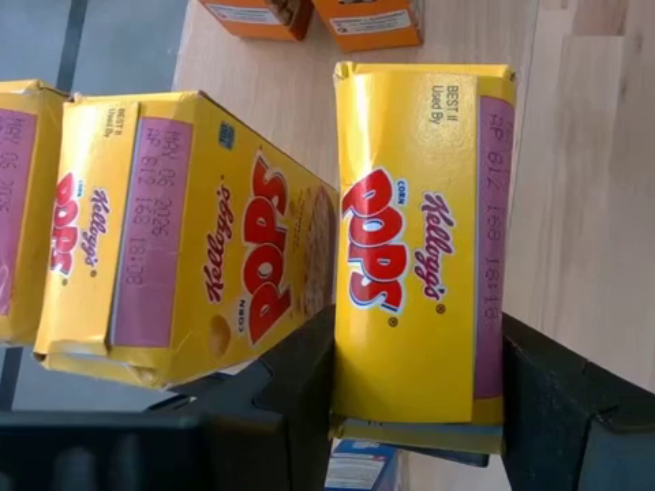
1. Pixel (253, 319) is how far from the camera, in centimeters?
about 15.9 cm
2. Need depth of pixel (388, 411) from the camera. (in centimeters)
about 7.6 cm
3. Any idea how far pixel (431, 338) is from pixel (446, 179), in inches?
about 1.1 in
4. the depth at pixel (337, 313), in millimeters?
about 83 mm
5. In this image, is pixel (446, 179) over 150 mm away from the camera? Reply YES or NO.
NO
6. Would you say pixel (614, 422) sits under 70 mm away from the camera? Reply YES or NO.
YES
